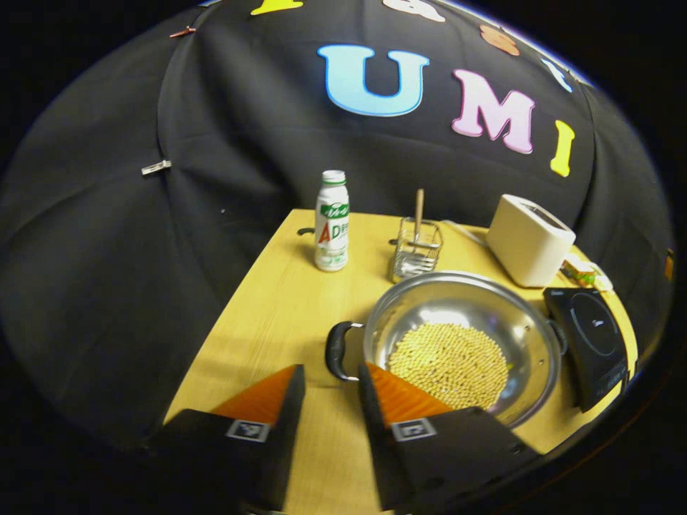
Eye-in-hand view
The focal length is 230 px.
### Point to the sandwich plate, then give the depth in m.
not in view

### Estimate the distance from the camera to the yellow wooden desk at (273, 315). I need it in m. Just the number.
0.320

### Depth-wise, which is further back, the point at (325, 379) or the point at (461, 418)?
point at (325, 379)

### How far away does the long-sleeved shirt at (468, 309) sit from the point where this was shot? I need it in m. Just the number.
not in this picture

